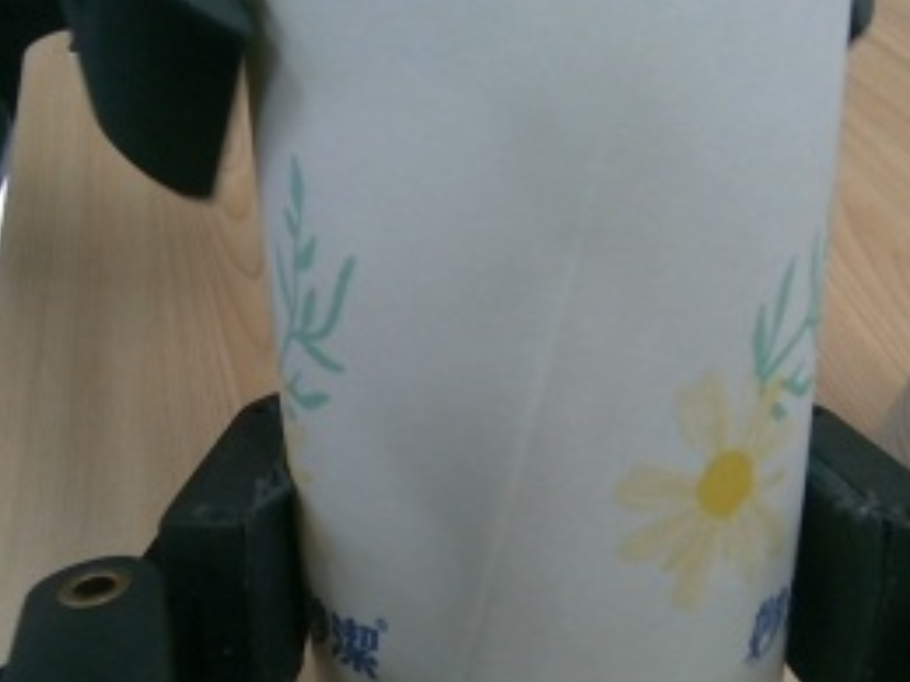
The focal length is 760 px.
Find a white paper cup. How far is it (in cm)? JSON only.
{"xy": [547, 145], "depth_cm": 5.3}
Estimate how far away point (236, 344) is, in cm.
27.0
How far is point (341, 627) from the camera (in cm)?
7.4
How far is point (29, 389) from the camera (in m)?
0.260
